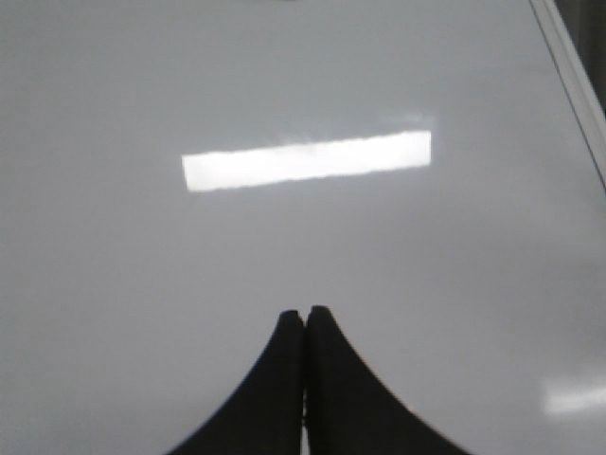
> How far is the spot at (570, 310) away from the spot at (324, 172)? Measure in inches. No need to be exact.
7 in.
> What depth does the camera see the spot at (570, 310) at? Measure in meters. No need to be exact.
0.28 m.
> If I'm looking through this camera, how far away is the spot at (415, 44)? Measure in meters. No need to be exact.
0.38 m.
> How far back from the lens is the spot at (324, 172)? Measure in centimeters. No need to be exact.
32 cm.
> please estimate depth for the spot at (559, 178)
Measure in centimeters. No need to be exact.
33 cm.
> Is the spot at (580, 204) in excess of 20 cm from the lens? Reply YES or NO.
YES.
